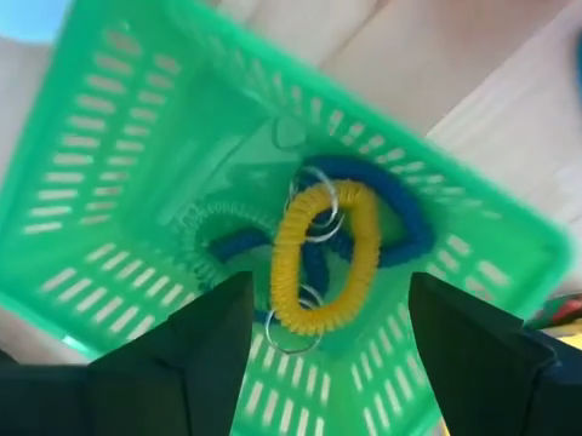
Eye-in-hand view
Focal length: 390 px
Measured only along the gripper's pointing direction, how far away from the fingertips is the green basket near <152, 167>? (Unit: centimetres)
Something like 6.8 cm.
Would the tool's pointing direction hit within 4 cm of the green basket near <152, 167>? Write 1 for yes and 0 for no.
0
